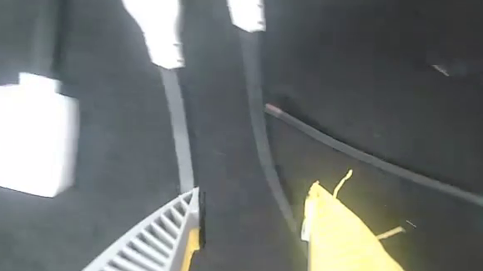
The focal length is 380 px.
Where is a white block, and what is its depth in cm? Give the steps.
Location: (32, 122)
Endpoints: (25, 191), (38, 76)
Size in pixels = sqrt((38 - 25)^2 + (191 - 76)^2) = 116 px
Actual size ≈ 5.4 cm
Depth = focal length * actual size / size in pixels = 380 * 5.4 / 116 = 17.7 cm
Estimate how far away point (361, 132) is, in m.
0.191
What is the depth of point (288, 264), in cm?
21.0
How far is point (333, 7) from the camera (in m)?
0.176
